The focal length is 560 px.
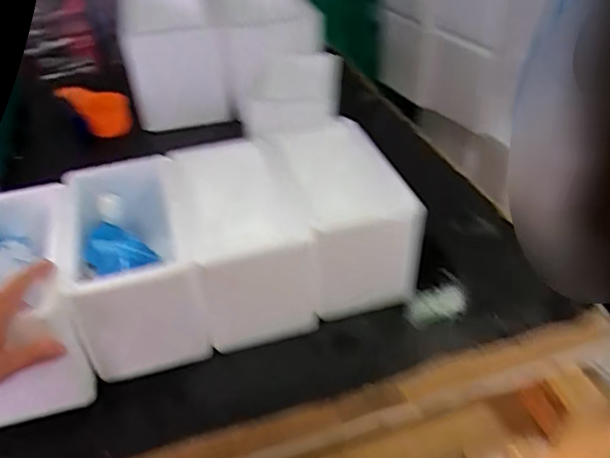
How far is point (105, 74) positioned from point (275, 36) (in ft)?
1.152

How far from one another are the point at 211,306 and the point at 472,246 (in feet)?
1.219

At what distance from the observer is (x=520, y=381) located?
0.635m

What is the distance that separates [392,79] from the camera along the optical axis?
6.552ft

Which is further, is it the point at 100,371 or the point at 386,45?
the point at 386,45

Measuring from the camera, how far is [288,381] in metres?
0.592

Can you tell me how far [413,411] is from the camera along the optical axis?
597 mm

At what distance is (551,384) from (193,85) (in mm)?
843

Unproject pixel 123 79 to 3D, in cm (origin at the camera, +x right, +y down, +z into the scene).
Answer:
(-33.7, -27.9, 104.0)

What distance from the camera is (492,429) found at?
65.2 centimetres

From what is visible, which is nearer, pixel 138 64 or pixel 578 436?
pixel 578 436

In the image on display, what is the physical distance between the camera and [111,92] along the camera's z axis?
3.505 ft

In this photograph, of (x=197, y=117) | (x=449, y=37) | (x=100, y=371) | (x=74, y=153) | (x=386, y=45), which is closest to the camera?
(x=100, y=371)

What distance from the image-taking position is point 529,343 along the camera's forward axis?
2.052 ft

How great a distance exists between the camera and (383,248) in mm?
597

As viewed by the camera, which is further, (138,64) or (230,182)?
(138,64)

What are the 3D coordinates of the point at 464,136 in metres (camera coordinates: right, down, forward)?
(0.421, -0.245, 1.475)

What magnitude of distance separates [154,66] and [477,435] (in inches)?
37.12

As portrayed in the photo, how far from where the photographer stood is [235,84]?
3.425 ft

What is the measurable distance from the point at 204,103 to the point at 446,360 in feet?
2.394

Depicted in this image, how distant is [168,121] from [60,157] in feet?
0.866

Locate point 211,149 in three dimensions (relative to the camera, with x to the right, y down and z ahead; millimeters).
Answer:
(-124, -106, 738)

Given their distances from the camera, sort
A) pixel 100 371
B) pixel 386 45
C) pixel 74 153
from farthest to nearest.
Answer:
pixel 386 45, pixel 74 153, pixel 100 371
